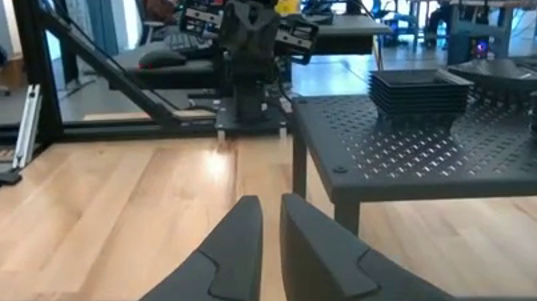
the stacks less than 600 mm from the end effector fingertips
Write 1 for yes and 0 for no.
1

